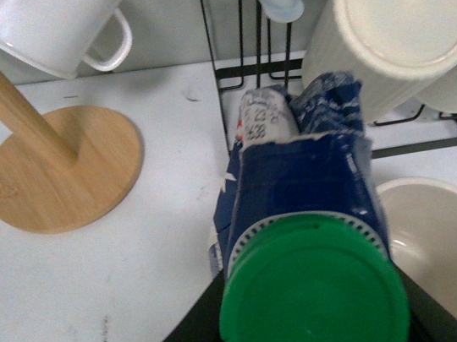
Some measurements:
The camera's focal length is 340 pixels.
Input: What is the lateral distance, with direction, from the gripper tips to the wooden stand at x=63, y=166, in mm?
Output: left by 179 millimetres
Input: What forward advance puts the fingertips level with the wooden stand at x=63, y=166, in mm?
Output: 165 millimetres
